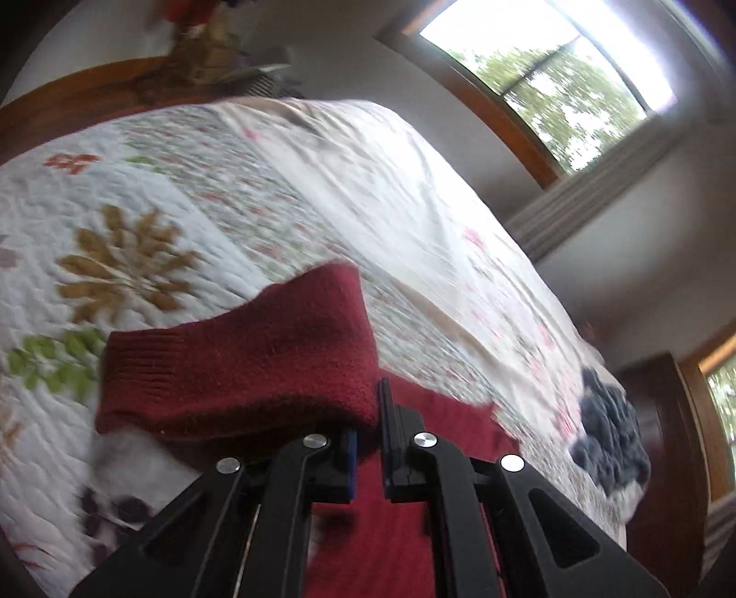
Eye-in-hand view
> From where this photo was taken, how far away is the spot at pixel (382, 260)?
roughly 42.9 centimeters
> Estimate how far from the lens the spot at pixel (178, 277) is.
roughly 19.3 centimeters
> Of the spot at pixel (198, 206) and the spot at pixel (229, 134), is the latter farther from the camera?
yep
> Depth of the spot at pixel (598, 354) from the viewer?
roughly 116.0 centimeters
